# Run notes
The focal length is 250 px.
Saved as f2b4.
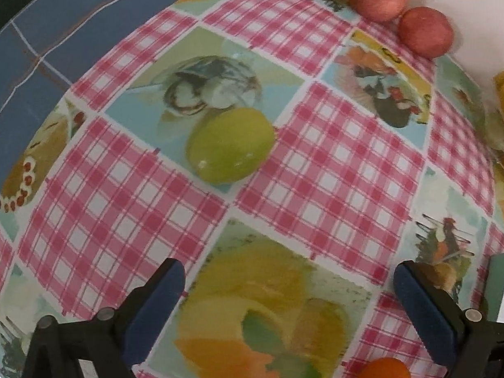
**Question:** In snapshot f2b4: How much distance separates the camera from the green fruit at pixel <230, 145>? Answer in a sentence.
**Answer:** The z-distance from the camera to the green fruit at pixel <230, 145> is 12.6 cm.

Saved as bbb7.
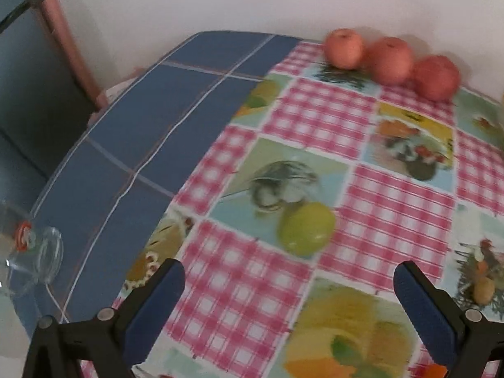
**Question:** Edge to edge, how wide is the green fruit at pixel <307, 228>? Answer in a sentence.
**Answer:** The width across the green fruit at pixel <307, 228> works out to 4.9 cm.

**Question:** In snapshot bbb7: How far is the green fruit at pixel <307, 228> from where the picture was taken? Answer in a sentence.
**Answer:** The camera sees the green fruit at pixel <307, 228> at a depth of 19.8 cm.

